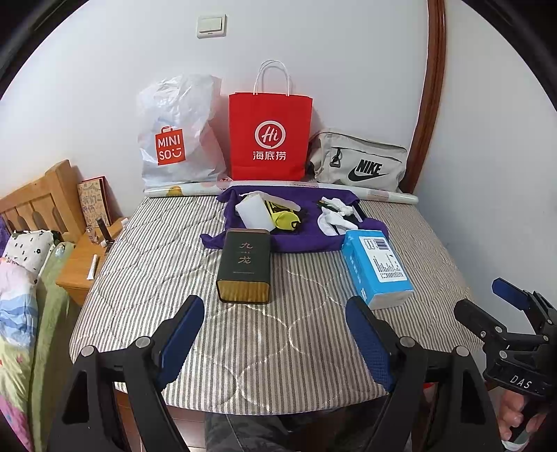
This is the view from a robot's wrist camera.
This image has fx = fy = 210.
[request] Could you estimate how far the white plastic bag at x=177, y=135 is from the camera?
a) 324 mm b) 461 mm
[reply] b)
[request] Is the red paper bag at x=270, y=137 nearer to the camera than the purple cloth at x=303, y=240, or the other way round?
a) the red paper bag b) the purple cloth
[reply] b)
[request] Which is nearer in depth, the striped mattress at x=278, y=333 or the grey pouch bag at x=358, y=163?
a) the grey pouch bag b) the striped mattress
[reply] b)
[request] how far away is the white pouch at x=252, y=212 from the camera in this shot
a) 208 mm b) 886 mm c) 1829 mm d) 429 mm
[reply] d)
[request] What's nearer the camera in this picture, pixel x=332, y=208 or the dark green tin at x=244, y=266?
a) pixel x=332, y=208 b) the dark green tin at x=244, y=266
[reply] b)
[request] How far does pixel x=252, y=199 lie from the point of view of this shot?
a) 895 mm b) 425 mm c) 202 mm d) 96 mm
[reply] b)
[request] At what distance from the camera does pixel x=314, y=271 appear?
a) 663 mm b) 1085 mm c) 405 mm d) 1775 mm
[reply] c)
